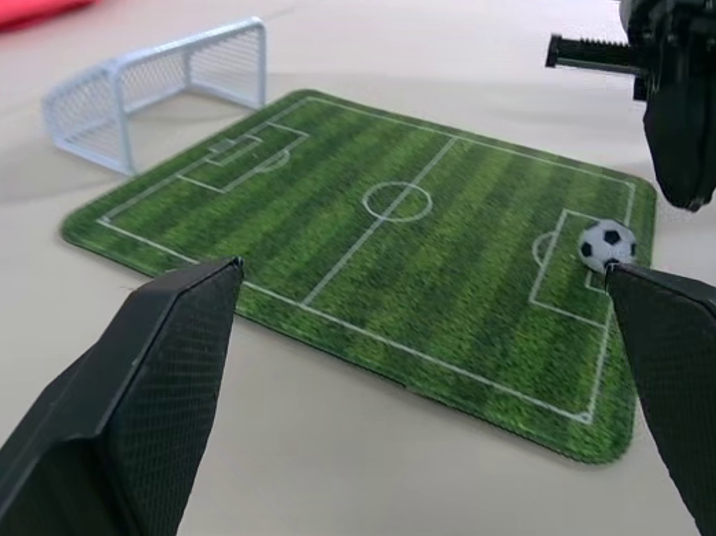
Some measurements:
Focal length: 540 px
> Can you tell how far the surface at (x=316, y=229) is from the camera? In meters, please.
I'd say 0.247 meters.
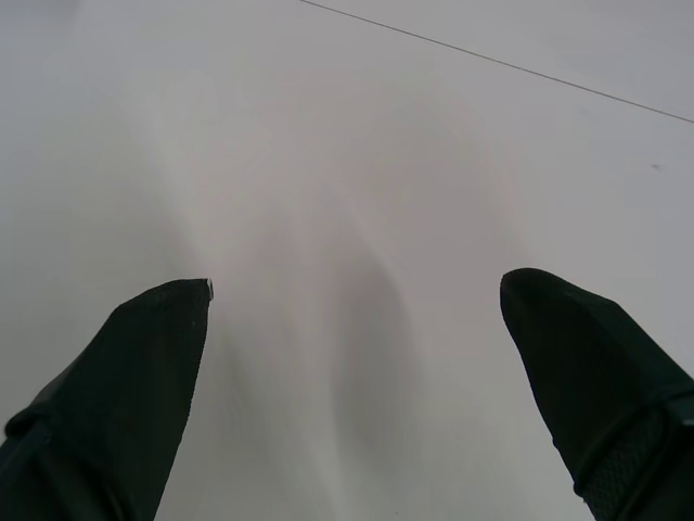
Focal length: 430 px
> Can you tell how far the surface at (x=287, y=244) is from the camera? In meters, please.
I'd say 0.155 meters.
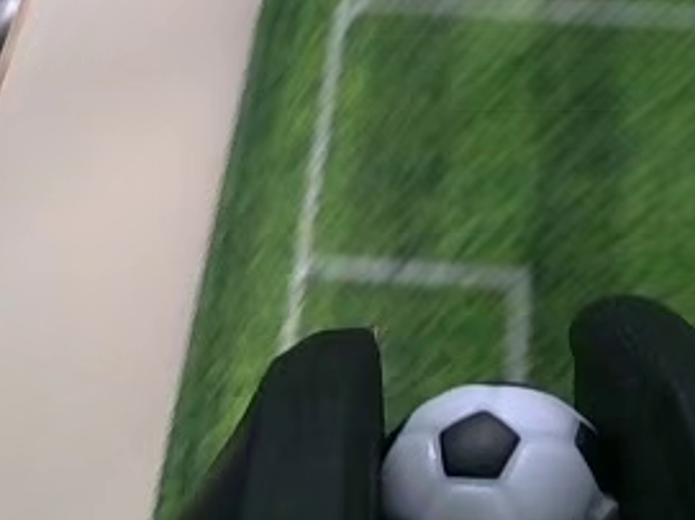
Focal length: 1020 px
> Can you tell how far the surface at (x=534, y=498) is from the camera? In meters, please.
I'd say 0.076 meters.
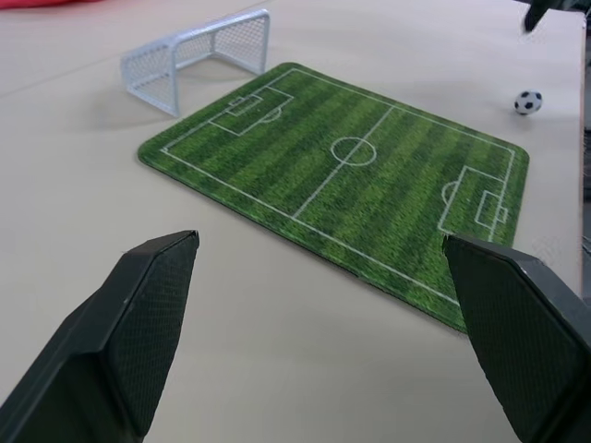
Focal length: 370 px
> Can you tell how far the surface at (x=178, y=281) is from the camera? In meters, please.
I'd say 0.086 meters.
